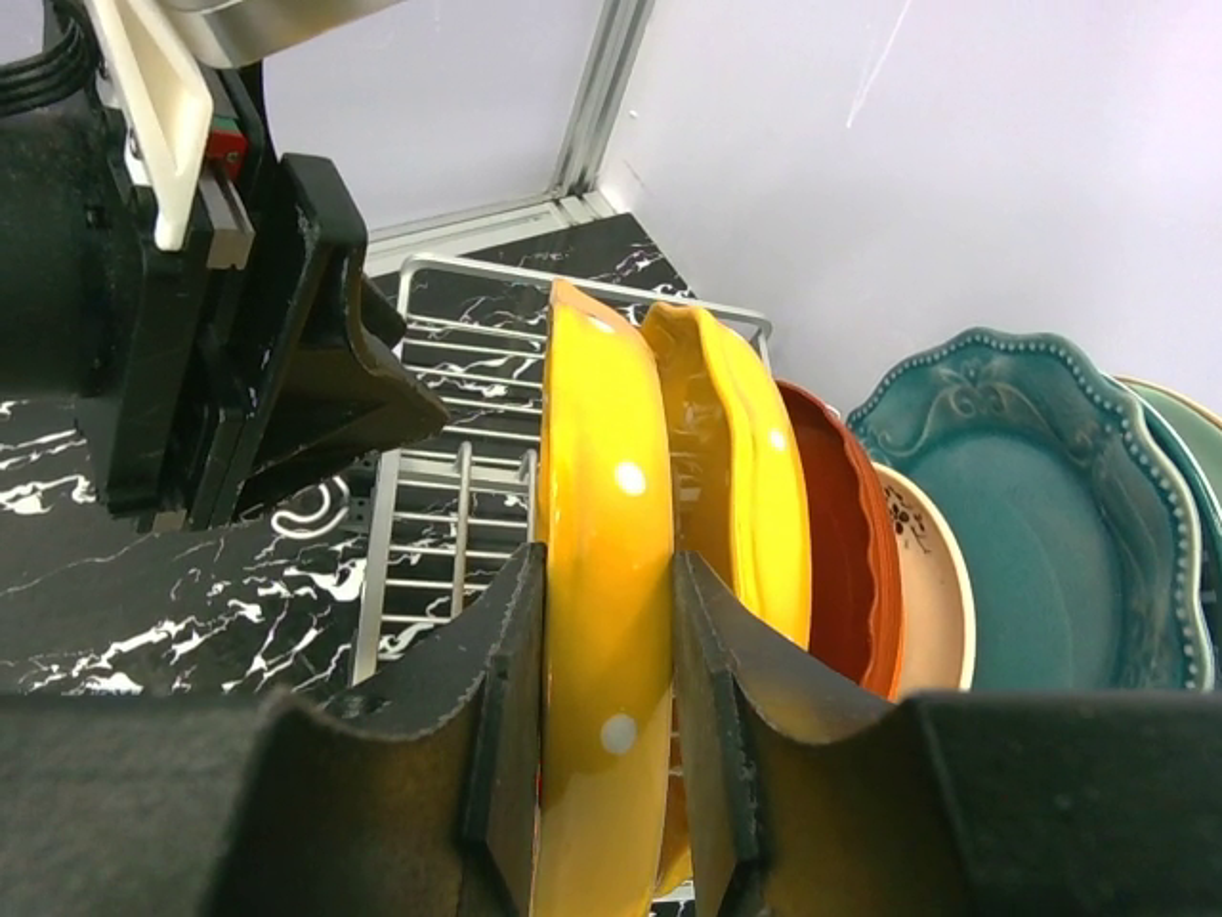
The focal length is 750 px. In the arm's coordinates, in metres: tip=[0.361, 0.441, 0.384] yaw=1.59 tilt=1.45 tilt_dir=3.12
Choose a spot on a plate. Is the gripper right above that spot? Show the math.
Plate: pixel (1058, 495)
Spot straight below the gripper: (609, 564)
Gap right in the image ≈ 0.169 m
Gap up in the image ≈ 0.062 m
Image right, in the arm's axes = (cos(yaw), sin(yaw)) = (cos(1.59), sin(1.59)) = (-0.019, 1.000)
Image up, in the arm's axes = (-sin(yaw), cos(yaw)) = (-1.000, -0.019)
Move = gap right × image right + gap up × image up = 0.169 × (-0.019, 1.000) + 0.062 × (-1.000, -0.019) = (-0.065, 0.168) m
Goal = tip + move = (0.361, 0.441) + (-0.065, 0.168) = (0.296, 0.609) m
Distance to move = √((-0.065)² + 0.168²) = 0.180 m
Lined up (within 0.02 m)? 0.180 ≥ 0.02, so no
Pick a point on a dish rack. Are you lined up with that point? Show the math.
Dish rack: pixel (451, 495)
Spot straight below the gripper: (609, 564)
Gap right in the image ≈ -0.010 m
Gap up in the image ≈ 0.217 m
Image right, in the arm's axes = (cos(yaw), sin(yaw)) = (cos(1.59), sin(1.59)) = (-0.019, 1.000)
Image up, in the arm's axes = (-sin(yaw), cos(yaw)) = (-1.000, -0.019)
Move = gap right × image right + gap up × image up = -0.010 × (-0.019, 1.000) + 0.217 × (-1.000, -0.019) = (-0.217, -0.014) m
Goal = tip + move = (0.361, 0.441) + (-0.217, -0.014) = (0.144, 0.427) m
Distance to move = √((-0.217)² + (-0.014)²) = 0.217 m
Lined up (within 0.02 m)? 0.217 ≥ 0.02, so no
